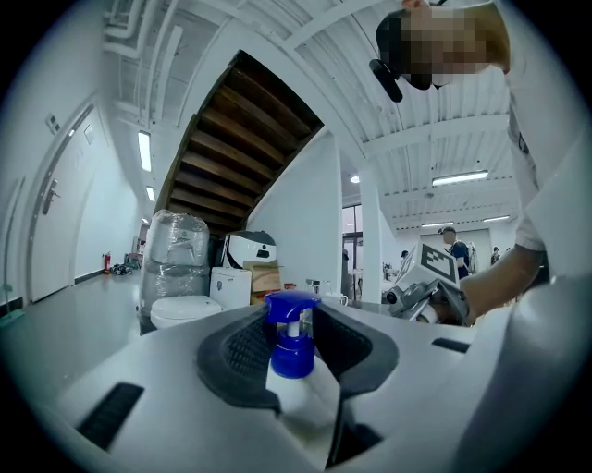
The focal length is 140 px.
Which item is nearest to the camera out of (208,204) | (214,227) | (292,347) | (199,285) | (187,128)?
(292,347)

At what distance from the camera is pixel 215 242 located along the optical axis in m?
1.715

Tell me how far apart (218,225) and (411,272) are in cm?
252.5

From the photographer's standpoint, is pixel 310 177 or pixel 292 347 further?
pixel 310 177

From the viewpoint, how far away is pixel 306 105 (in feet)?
4.207

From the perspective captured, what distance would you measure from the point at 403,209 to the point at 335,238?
3918mm

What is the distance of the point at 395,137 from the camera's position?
58.20 inches

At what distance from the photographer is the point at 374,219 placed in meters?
1.815

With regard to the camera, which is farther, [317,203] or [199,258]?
[317,203]

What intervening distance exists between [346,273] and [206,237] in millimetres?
1749

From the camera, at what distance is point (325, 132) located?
5.319 ft

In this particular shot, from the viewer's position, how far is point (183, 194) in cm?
155.4

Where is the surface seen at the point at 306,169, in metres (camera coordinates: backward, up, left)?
(-1.709, 0.855, -0.134)

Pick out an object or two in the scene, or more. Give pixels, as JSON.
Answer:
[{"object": "blue pump", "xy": [292, 357]}]

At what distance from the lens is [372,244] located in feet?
5.783

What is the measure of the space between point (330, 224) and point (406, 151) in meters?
1.954

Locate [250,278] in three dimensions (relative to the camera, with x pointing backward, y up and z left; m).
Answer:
(-1.012, -0.334, 0.353)

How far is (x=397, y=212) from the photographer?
13.096 feet
